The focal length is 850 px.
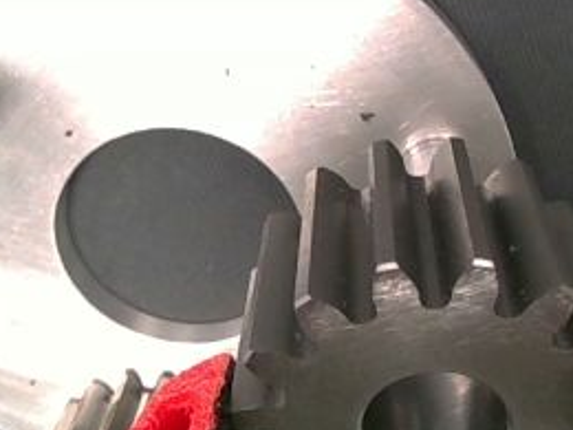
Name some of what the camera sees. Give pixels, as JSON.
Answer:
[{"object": "gear", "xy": [430, 378]}]

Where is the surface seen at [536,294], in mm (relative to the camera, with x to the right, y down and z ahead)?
(23, 7, 77)

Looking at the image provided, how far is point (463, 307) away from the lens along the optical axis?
0.08m

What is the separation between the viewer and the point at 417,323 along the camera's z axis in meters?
0.08

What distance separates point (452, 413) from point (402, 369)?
0.01 meters

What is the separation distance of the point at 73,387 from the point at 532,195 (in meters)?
0.13

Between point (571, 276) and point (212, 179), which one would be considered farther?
point (212, 179)

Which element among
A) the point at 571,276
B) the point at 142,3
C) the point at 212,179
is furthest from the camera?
the point at 212,179

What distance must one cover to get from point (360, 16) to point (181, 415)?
0.08 m

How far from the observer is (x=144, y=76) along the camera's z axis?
15.4 centimetres

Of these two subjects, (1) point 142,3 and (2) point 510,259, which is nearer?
(2) point 510,259

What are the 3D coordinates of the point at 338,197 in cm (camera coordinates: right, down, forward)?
(0.6, -0.2, 9.6)

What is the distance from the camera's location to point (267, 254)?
0.312 ft

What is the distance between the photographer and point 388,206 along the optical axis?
8.6cm

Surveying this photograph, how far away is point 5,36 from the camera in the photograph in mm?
153

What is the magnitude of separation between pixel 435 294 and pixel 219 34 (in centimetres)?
8.4

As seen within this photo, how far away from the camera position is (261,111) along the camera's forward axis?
0.16 m

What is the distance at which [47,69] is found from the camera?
155 millimetres
